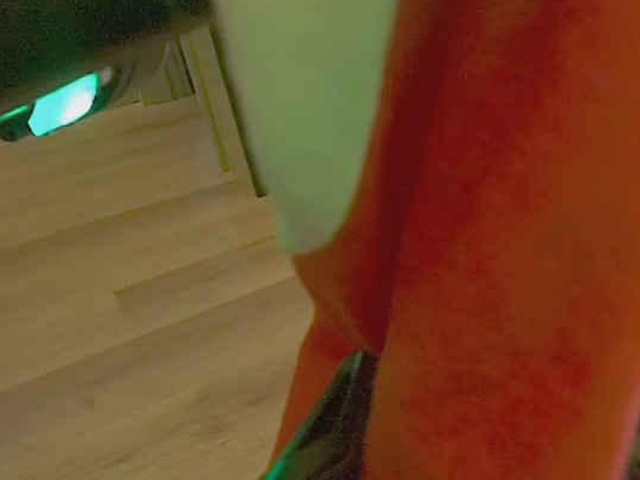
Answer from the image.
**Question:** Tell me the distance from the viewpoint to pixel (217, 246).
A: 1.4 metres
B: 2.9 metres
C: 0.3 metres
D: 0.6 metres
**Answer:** A

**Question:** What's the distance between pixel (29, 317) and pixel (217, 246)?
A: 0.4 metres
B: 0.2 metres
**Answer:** A

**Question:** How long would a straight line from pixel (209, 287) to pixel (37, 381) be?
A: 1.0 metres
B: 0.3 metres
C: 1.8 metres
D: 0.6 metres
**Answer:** B

